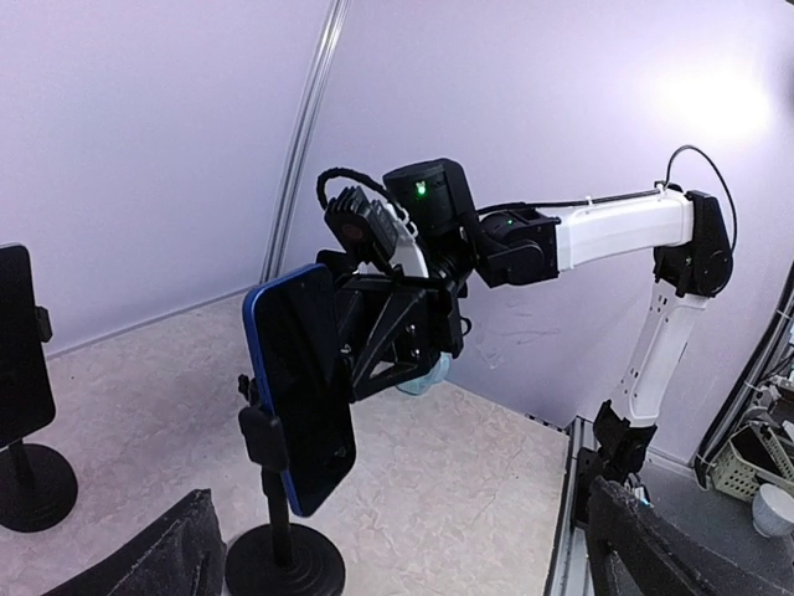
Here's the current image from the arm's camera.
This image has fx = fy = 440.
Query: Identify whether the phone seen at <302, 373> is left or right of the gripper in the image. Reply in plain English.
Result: The lateral correction needed for the phone seen at <302, 373> is to the left.
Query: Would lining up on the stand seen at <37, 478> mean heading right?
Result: nope
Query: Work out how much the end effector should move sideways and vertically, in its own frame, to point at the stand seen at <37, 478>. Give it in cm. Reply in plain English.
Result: To center the stand seen at <37, 478> on the tool axis, the gripper moves 36.6 centimeters to the left and 21.3 centimeters down.
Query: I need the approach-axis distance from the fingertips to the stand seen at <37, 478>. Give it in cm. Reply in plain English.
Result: Along where the gripper points, the separation between its tips and the stand seen at <37, 478> is 13.9 centimeters.
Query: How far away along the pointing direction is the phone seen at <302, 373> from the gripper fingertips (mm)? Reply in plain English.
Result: Measured along the approach axis, the fingertips are short of the phone seen at <302, 373> by 127 millimeters.
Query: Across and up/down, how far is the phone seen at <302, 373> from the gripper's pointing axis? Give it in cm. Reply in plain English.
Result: Aligning the claw with the phone seen at <302, 373> in the gripper frame takes 5.2 centimeters to the left and 5.0 centimeters down.
